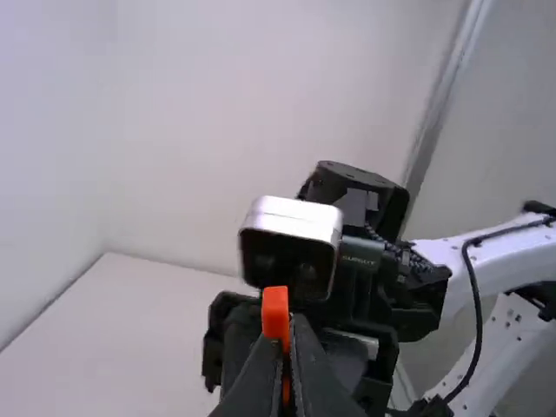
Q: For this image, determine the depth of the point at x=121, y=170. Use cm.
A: 90.2 centimeters
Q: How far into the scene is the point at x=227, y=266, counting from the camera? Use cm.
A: 101.1 centimeters
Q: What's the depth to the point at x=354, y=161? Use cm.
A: 90.4 centimeters
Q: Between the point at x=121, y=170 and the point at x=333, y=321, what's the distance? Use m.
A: 0.873 meters
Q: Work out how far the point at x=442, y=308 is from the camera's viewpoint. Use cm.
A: 28.2 centimeters
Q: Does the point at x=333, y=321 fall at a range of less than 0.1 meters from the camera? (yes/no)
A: no
